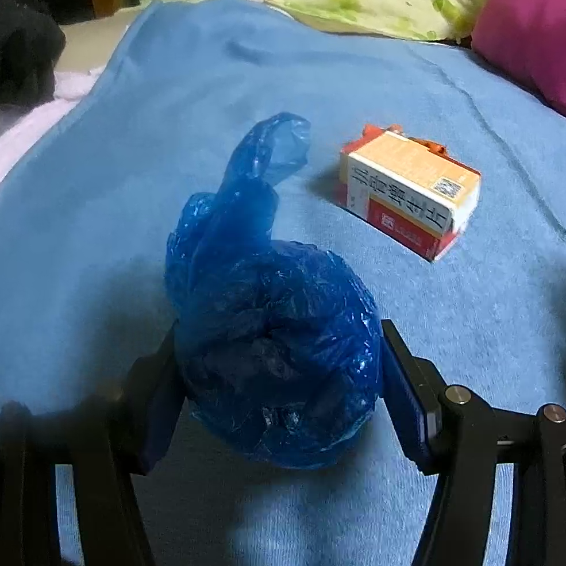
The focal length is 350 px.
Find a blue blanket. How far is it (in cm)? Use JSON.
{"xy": [49, 299], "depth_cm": 19.8}
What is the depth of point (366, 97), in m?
0.37
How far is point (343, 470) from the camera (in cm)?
12.7
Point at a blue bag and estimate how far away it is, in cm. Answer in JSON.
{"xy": [279, 335], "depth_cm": 8.8}
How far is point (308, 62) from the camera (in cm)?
46.4
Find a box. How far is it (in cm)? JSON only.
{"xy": [403, 185], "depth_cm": 19.1}
